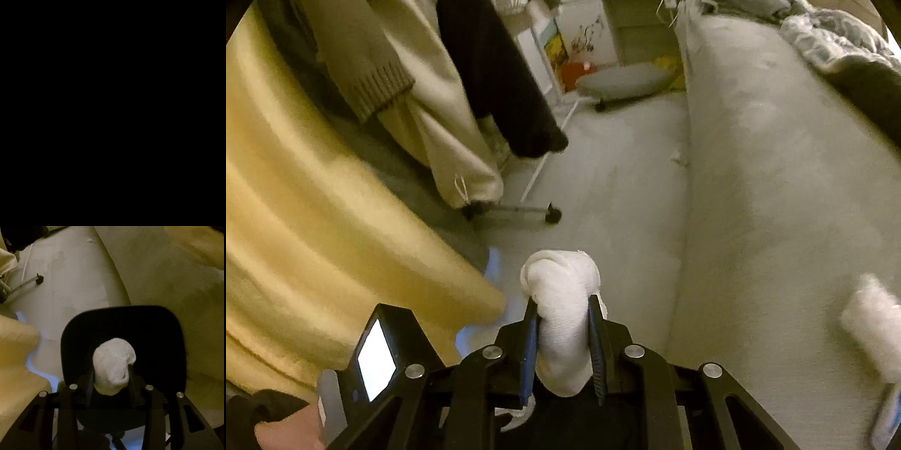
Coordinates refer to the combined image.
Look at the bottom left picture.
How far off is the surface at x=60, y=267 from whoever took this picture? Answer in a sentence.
I'd say 17.2 inches.
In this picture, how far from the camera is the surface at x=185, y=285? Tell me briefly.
Approximately 5.7 inches.
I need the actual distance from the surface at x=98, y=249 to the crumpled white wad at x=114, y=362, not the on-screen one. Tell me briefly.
About 27.4 inches, straight-line.
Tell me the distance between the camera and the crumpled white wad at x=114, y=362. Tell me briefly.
Roughly 4.2 inches from the viewpoint.
